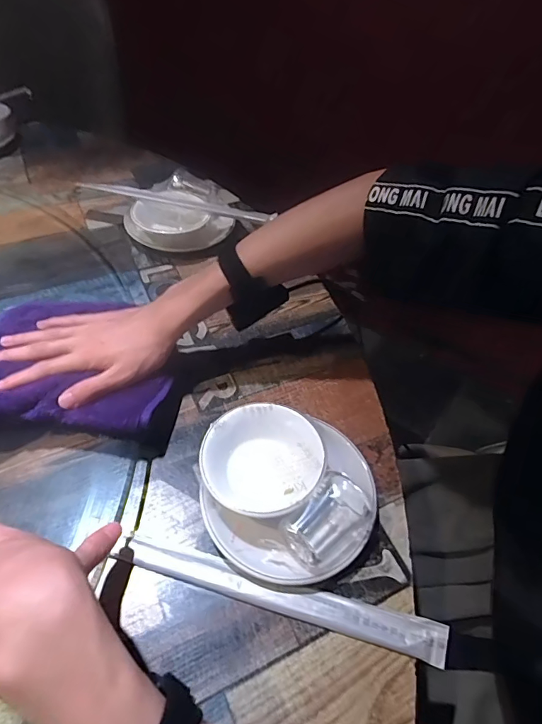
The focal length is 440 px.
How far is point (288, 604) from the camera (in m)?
0.36
